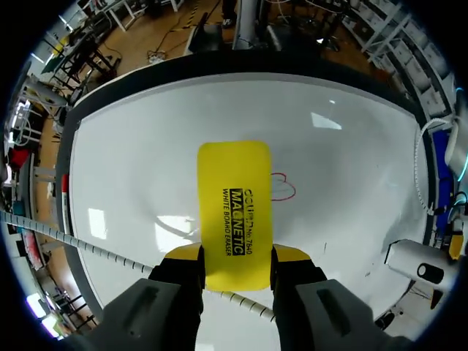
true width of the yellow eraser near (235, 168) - 4.3 cm
